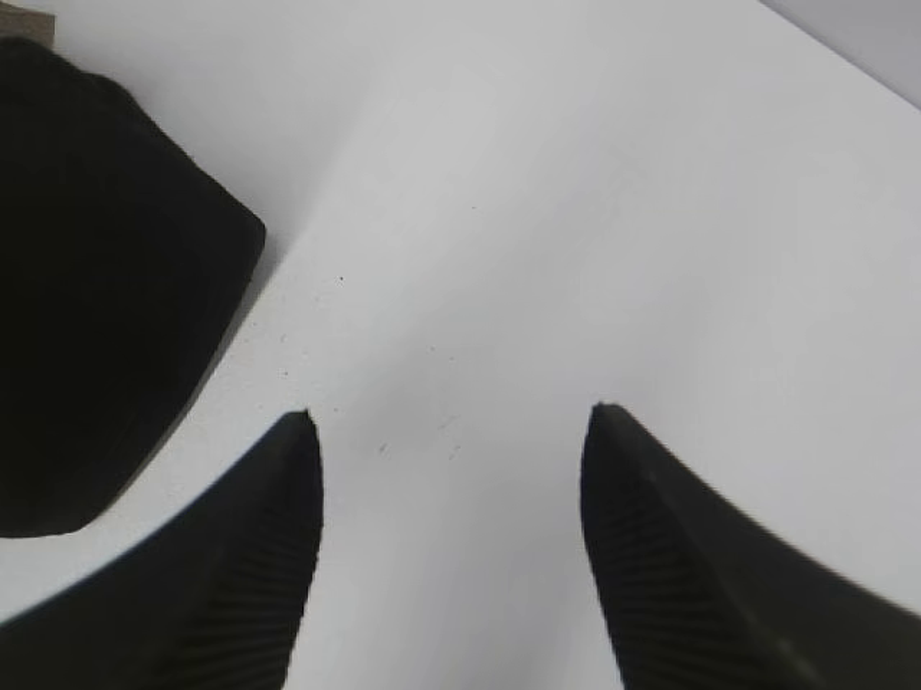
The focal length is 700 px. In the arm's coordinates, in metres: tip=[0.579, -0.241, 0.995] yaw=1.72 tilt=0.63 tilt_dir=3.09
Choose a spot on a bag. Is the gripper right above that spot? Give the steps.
Bag: at (102, 272)
Spot straight below the gripper: (384, 459)
Error right in the picture ≈ -0.088 m
Error up in the picture ≈ 0.055 m
Picture right, in the arm's axes = (cos(yaw), sin(yaw)) = (cos(1.72), sin(1.72)) = (-0.149, 0.989)
Picture up, in the arm's axes = (-sin(yaw), cos(yaw)) = (-0.989, -0.149)
Move = error right × picture right + error up × picture up = -0.088 × (-0.149, 0.989) + 0.055 × (-0.989, -0.149) = (-0.041, -0.095) m
Goal = tip + move = (0.579, -0.241) + (-0.041, -0.095) = (0.538, -0.336) m
Distance to move = √((-0.041)² + (-0.095)²) = 0.103 m
Lined up (within 0.02 m)? 0.103 ≥ 0.02, so no
